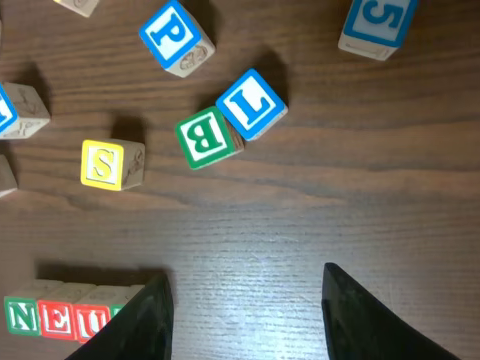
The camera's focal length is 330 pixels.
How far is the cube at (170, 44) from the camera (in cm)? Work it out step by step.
Physical size: about 3.2 cm
Edge pixels: (155, 57), (197, 23)
Apparent size = sqrt((197 - 155)^2 + (57 - 23)^2) = 54 px
Depth = focal length * physical size / apparent size = 330 * 3.2 / 54 = 19.6 cm
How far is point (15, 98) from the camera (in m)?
0.223
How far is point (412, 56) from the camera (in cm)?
19.0
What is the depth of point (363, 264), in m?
0.213
